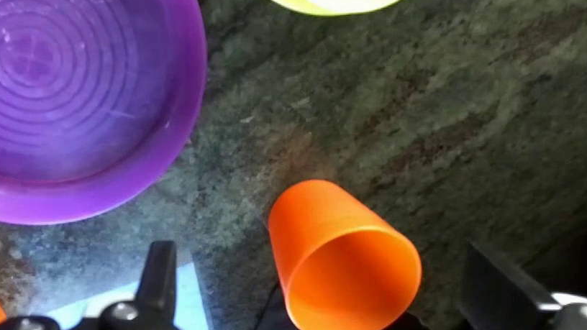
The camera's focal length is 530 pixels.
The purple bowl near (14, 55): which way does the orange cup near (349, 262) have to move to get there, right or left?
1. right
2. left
2
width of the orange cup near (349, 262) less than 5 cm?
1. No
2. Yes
1
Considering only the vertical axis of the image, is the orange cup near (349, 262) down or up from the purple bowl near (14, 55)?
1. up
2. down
2
